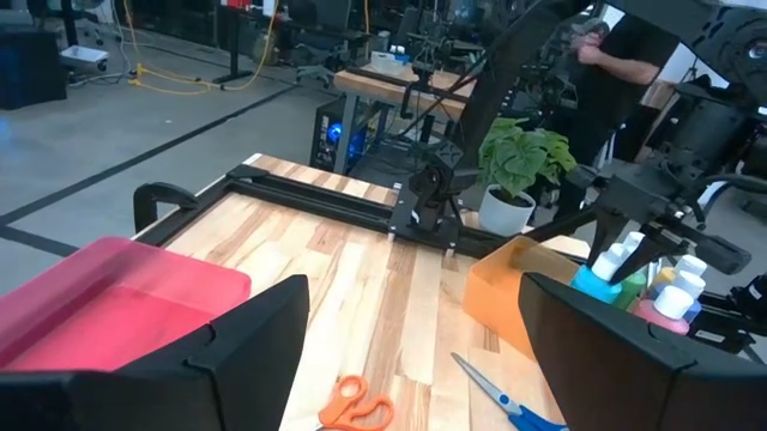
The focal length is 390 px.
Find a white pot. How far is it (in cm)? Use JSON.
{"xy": [505, 217], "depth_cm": 72.9}
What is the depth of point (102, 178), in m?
2.166
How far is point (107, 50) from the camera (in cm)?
398.9
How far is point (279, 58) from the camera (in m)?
4.660
